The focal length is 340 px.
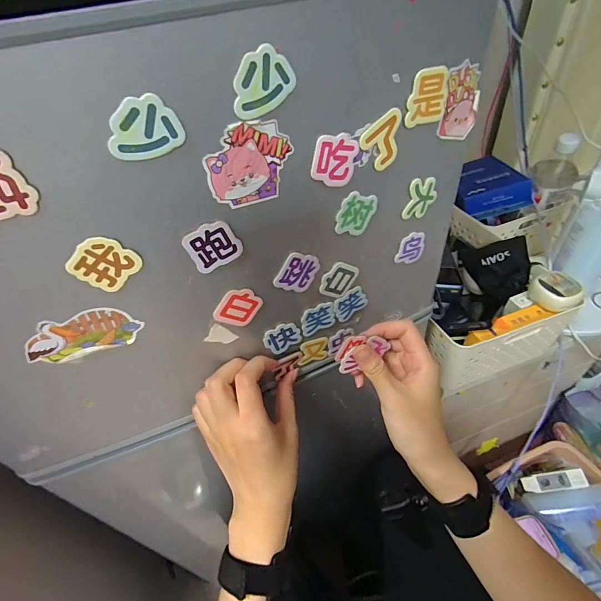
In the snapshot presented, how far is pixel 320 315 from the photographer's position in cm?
31.5

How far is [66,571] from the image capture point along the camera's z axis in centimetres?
39.5

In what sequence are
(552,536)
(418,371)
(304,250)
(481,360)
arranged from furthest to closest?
(552,536) → (481,360) → (418,371) → (304,250)

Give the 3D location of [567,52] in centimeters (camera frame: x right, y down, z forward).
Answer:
(54.2, -50.2, 69.6)

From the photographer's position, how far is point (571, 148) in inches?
21.91

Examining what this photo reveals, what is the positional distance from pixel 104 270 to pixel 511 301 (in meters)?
0.51

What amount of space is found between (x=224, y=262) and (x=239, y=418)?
0.423 ft

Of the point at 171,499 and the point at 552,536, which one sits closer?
the point at 552,536

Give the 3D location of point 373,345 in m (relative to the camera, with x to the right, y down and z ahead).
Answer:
(0.066, 0.041, 0.310)

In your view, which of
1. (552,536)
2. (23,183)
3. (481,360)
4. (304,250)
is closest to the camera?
(23,183)

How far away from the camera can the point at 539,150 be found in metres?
0.80

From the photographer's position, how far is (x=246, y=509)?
0.29m

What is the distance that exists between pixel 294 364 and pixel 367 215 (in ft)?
0.53

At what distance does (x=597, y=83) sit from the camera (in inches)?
33.04

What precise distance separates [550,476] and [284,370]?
77.8 cm

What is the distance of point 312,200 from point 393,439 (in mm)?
215

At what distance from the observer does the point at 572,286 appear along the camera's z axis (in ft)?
1.49

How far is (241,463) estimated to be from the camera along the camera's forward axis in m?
0.28

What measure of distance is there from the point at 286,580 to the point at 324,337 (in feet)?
1.36

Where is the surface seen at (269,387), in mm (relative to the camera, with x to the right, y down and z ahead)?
(-31, 87, 345)

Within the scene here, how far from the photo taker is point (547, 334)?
0.48 metres

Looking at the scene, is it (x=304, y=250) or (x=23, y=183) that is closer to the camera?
(x=23, y=183)

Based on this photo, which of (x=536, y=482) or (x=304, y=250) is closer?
(x=304, y=250)
